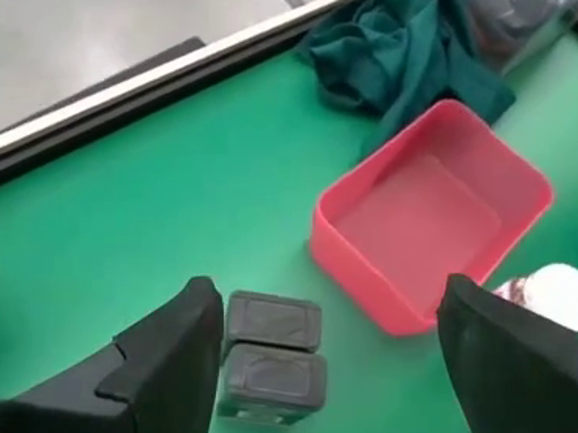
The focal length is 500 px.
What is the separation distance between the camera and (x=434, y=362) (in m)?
0.400

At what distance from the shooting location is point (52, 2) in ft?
5.398

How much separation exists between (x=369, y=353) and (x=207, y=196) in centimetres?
18.4

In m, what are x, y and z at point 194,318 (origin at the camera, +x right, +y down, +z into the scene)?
(-0.015, 0.017, 0.082)

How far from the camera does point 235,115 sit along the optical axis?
0.476 metres

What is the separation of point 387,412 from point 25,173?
0.342 m

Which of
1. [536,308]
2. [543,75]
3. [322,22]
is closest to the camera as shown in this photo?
[536,308]

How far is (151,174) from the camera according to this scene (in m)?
0.428

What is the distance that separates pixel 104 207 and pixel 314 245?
0.172 meters

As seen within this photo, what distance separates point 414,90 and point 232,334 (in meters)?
0.277

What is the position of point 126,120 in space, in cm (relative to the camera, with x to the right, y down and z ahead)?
(-14.4, -8.5, 44.3)

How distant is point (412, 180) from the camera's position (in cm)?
47.6

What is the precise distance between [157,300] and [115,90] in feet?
0.645

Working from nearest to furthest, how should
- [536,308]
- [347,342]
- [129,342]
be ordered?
[129,342]
[536,308]
[347,342]

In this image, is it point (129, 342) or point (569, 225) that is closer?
point (129, 342)

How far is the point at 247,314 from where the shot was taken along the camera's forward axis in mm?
301

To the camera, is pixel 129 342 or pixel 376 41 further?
pixel 376 41

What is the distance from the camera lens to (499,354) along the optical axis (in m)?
0.081

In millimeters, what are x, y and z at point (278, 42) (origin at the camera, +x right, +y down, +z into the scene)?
(-11, -178, 514)

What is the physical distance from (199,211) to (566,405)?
37.4cm

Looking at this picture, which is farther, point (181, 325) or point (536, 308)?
point (536, 308)

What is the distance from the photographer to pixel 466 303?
0.091 meters

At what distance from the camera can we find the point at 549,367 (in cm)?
6.8
